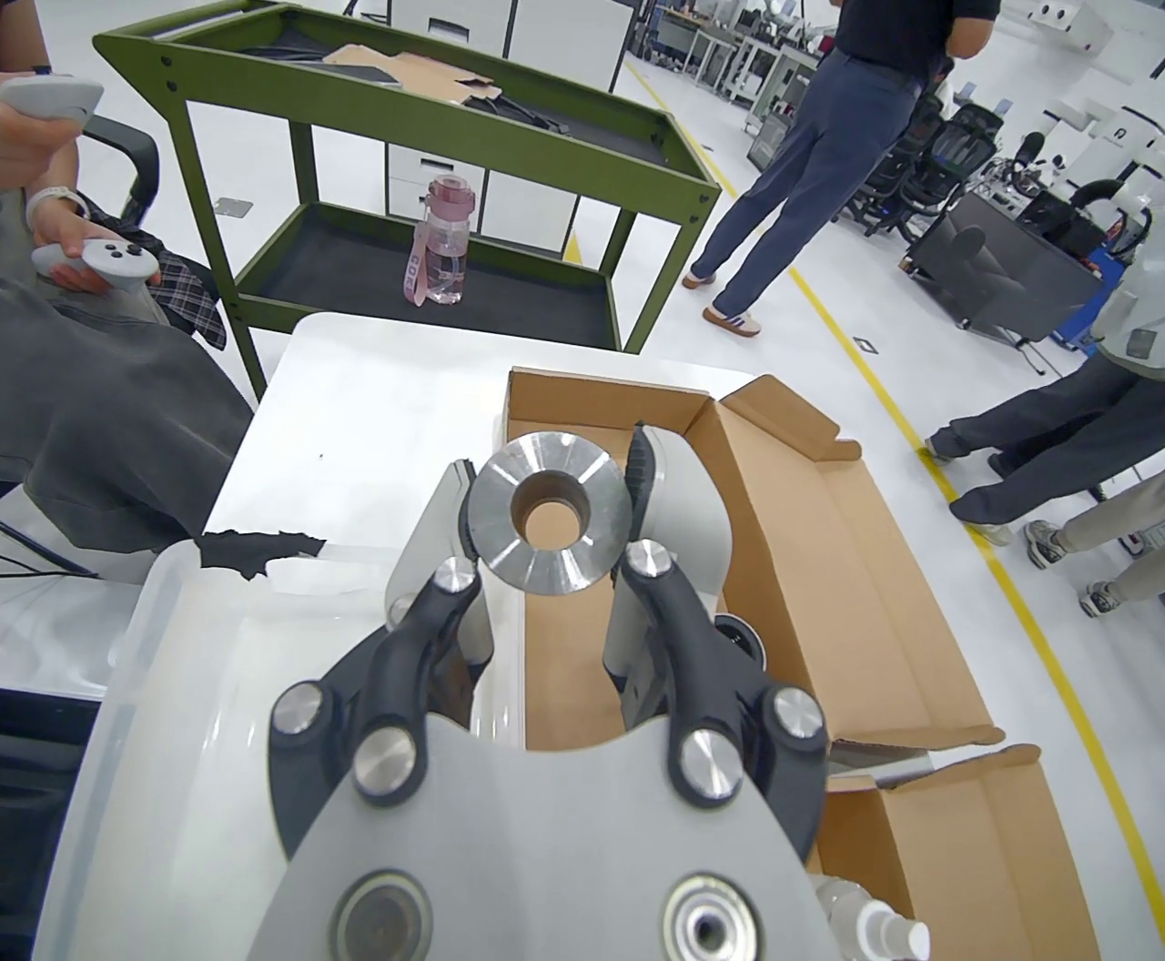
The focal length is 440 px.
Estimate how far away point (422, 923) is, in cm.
4.2
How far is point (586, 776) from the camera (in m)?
0.056
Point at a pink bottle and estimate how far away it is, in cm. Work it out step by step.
Position in the image: (441, 240)
Edges: (431, 301), (447, 174)
Span in the image = √((447 − 431)² + (301 − 174)²) = 128 px
Physical span ≈ 22.0 cm
Distance from the camera = focal length × physical span ÷ span in the image = 440 × 22.0 ÷ 128 = 75.6 cm
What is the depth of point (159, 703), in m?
0.257
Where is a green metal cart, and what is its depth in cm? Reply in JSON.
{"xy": [410, 119], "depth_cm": 47.3}
